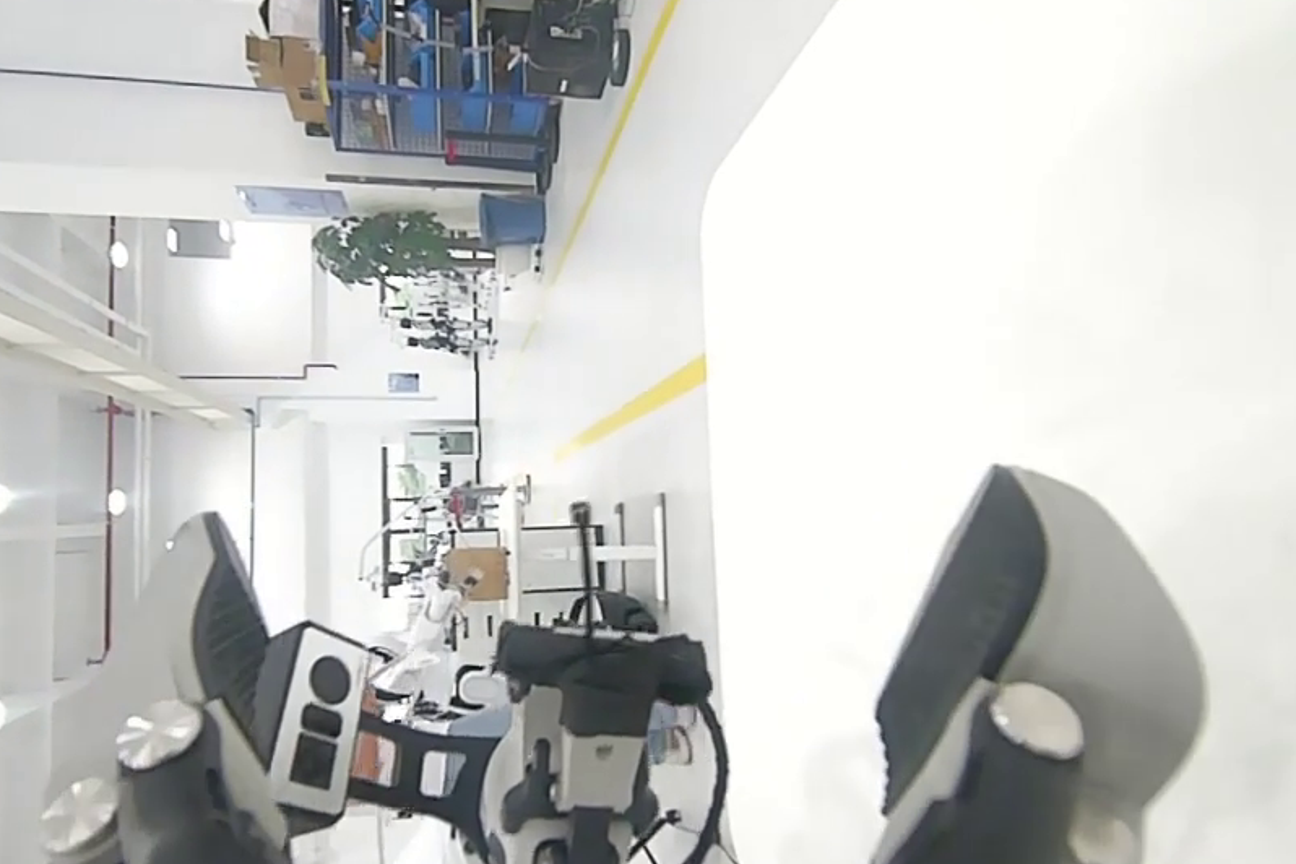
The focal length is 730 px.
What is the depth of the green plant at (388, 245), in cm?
595.8
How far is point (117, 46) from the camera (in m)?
4.662
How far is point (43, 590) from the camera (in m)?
5.862
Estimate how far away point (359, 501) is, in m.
7.189
